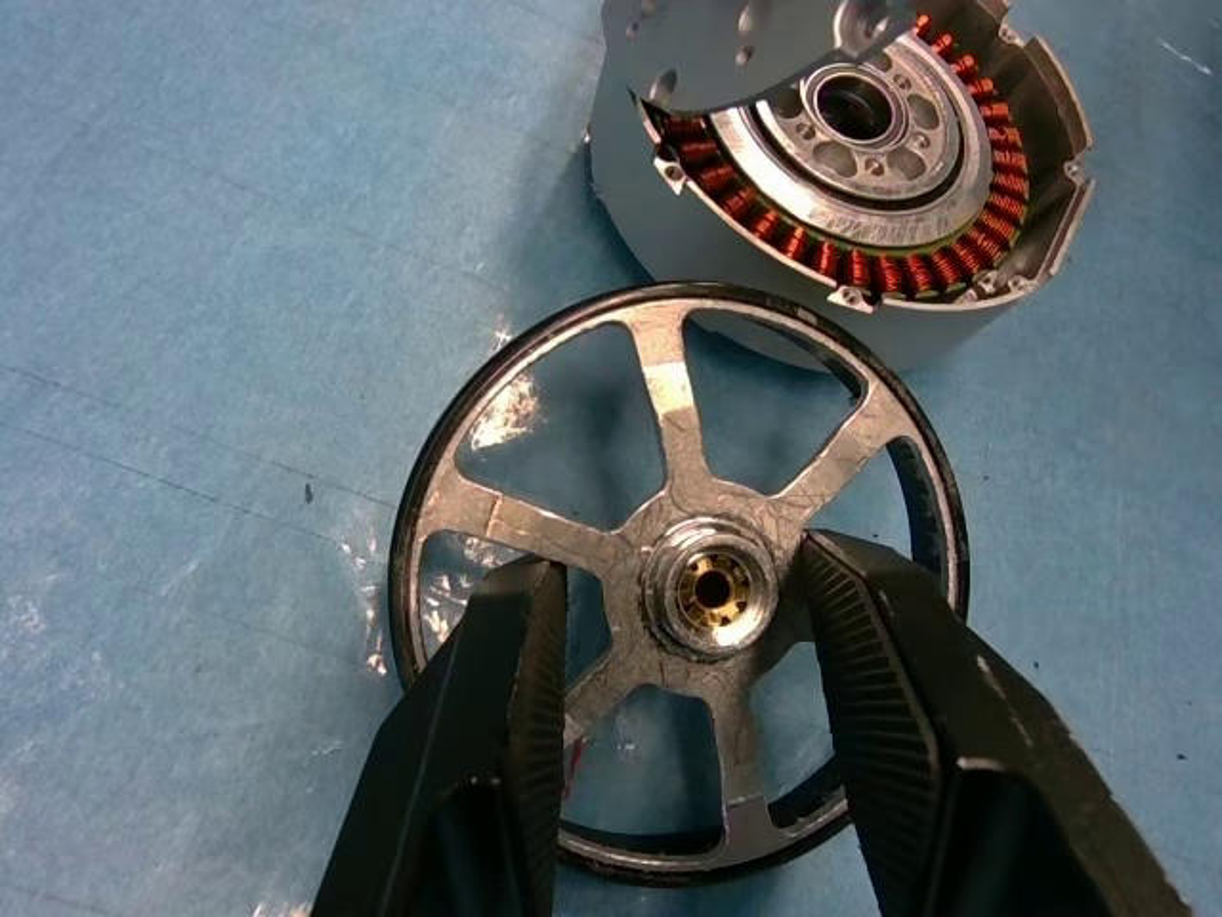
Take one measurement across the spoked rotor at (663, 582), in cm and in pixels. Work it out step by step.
Real size ≈ 7.3 cm
Edge pixels: (569, 748), (816, 317)
Size in pixels = √((816 − 569)² + (748 − 317)²) = 497 px
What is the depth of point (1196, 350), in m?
0.182
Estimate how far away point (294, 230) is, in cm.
13.8
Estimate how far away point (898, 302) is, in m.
0.123
